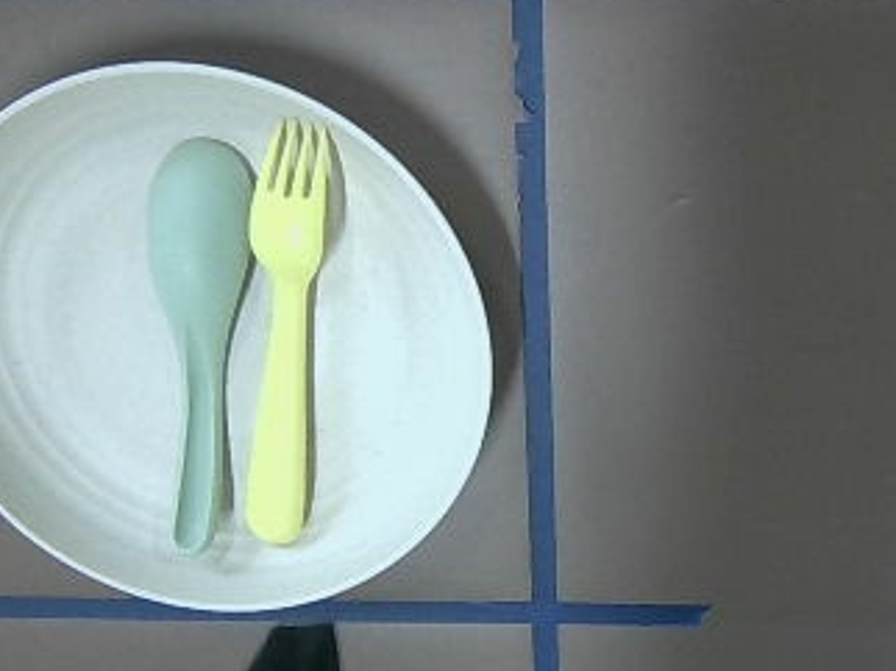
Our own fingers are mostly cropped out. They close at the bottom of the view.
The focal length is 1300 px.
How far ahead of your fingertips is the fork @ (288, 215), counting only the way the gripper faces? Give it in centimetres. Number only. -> 27.5
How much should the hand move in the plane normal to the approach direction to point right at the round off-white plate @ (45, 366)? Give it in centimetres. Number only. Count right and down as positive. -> [-22.9, 3.6]
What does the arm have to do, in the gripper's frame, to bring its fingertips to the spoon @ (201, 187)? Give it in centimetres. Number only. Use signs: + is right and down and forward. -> [-16.2, -3.0, 28.3]
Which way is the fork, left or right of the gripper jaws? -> left
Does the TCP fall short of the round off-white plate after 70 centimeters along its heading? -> No
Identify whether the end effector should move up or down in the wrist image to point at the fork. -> up
